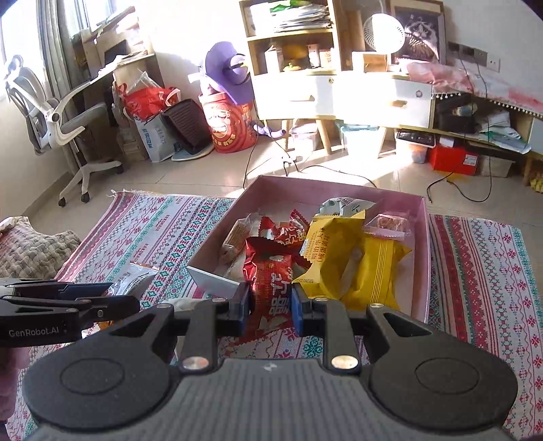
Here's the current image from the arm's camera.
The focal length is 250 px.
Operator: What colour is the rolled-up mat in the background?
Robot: Purple
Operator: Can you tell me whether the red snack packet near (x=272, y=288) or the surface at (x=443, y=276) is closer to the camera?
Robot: red snack packet near (x=272, y=288)
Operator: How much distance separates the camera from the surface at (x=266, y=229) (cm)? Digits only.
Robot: 28.5
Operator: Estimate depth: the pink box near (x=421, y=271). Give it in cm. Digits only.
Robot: 23.3
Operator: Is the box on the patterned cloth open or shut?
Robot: The box is open at the top.
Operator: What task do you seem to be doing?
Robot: Sorting packets into or out of a box
